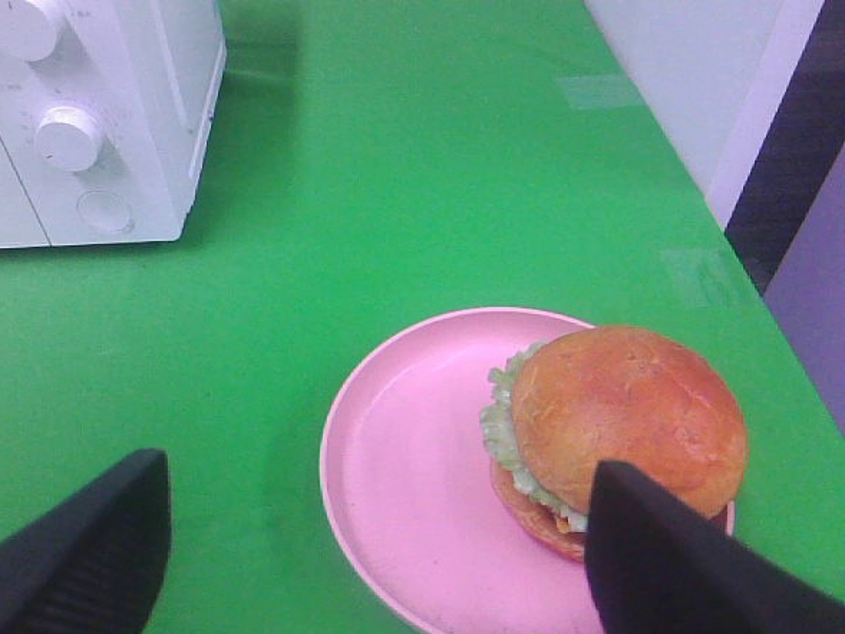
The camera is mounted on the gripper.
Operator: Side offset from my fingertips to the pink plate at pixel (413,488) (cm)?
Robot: Right: 2.0 cm.
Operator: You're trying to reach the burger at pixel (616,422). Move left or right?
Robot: Right.
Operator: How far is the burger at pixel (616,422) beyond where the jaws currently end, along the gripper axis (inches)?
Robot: 6.8 in.
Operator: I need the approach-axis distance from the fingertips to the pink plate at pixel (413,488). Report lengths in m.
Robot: 0.233 m.
